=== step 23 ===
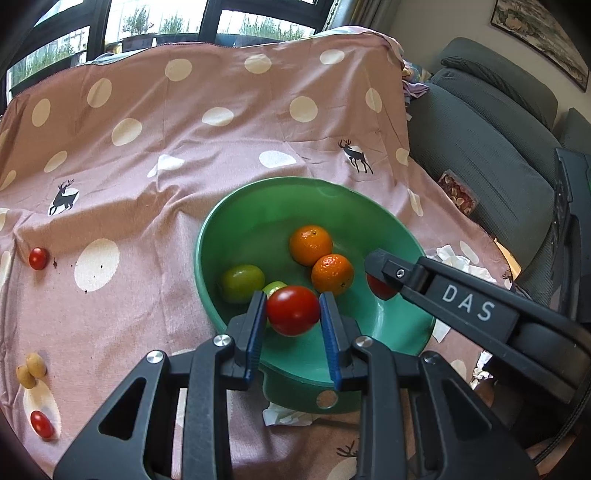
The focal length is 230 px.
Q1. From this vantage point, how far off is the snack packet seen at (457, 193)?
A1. 46.0 centimetres.

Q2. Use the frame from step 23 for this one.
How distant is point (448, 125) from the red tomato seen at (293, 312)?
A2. 73.1 centimetres.

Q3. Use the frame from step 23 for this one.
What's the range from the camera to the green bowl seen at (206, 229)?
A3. 15.8 centimetres.

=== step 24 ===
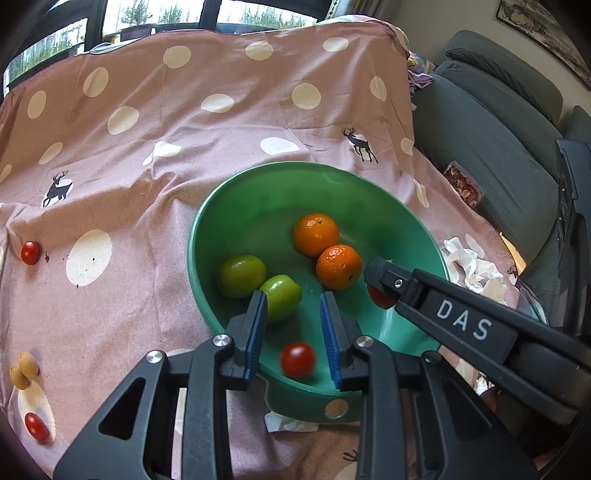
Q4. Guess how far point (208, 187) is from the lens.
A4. 22.9 centimetres.

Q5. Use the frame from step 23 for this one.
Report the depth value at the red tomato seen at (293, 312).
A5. 10.9 centimetres.

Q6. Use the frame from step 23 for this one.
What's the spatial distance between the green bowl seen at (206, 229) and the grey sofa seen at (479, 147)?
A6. 73.0 centimetres.

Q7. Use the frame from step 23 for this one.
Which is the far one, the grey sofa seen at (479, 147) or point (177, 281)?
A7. The grey sofa seen at (479, 147).

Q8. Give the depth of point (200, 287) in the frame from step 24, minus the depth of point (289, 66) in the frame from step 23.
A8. -33.9 centimetres.

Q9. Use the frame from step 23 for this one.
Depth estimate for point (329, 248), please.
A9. 23.8 centimetres.

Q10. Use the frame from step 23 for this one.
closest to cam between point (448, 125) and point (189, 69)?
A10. Point (189, 69).

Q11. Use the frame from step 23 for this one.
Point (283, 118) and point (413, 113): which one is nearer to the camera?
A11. Point (283, 118).

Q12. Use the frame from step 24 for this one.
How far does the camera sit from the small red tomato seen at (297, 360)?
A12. 13.4 centimetres.

